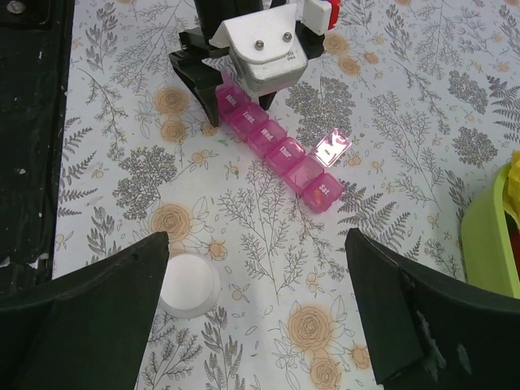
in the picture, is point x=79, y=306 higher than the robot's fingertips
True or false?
False.
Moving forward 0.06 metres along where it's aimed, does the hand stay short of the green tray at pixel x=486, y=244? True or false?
True.
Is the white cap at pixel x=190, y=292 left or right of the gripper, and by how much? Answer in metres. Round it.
Left by 0.05 metres.
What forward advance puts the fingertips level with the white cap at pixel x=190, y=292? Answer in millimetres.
~11 millimetres.
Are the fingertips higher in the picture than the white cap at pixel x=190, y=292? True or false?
True.
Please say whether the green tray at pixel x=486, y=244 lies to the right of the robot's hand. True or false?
True.
